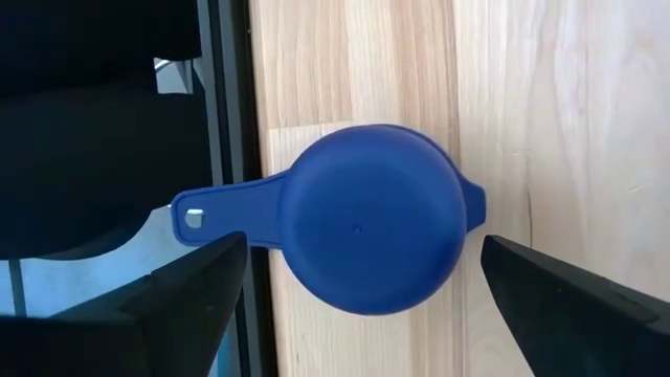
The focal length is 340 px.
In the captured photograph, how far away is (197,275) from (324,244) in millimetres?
45

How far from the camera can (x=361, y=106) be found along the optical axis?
152 millimetres

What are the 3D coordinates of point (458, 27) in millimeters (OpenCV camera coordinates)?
(49, -67, 137)

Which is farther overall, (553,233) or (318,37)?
(318,37)

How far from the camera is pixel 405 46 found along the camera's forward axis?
14.4cm

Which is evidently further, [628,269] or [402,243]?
[628,269]

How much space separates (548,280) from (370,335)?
0.330ft

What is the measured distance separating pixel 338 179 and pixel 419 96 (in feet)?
0.200

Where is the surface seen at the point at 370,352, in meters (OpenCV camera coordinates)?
(0.015, 0.078, 0.160)

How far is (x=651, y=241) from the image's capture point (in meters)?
0.123

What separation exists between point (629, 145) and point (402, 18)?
0.101 m

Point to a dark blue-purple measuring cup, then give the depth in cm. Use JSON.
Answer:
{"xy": [372, 220], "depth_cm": 10.6}

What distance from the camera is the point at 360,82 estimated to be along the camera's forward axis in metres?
0.151

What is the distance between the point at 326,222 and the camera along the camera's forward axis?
0.363ft

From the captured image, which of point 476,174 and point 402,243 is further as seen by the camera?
point 476,174

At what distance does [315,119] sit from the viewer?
15.9cm

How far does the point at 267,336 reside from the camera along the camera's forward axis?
0.581 ft

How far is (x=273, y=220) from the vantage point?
0.515ft
